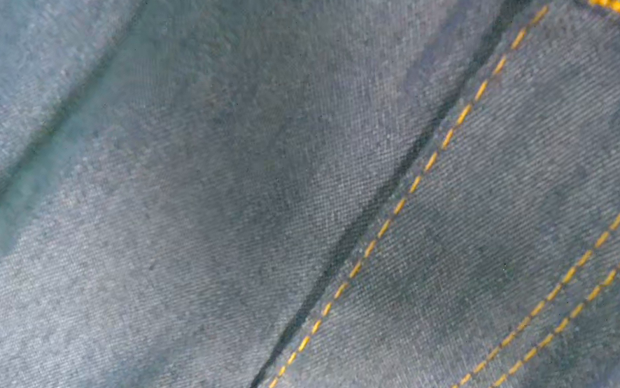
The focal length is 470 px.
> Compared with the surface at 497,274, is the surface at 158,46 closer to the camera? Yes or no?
No.
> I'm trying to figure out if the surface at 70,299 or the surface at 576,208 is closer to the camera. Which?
surface at 576,208
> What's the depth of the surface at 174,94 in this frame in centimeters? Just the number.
13.3
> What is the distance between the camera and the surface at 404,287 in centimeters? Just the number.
11.7
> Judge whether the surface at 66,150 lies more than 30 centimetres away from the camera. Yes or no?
No.
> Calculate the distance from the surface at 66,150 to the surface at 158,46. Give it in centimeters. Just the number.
4.2
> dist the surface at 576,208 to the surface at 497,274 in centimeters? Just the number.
2.3
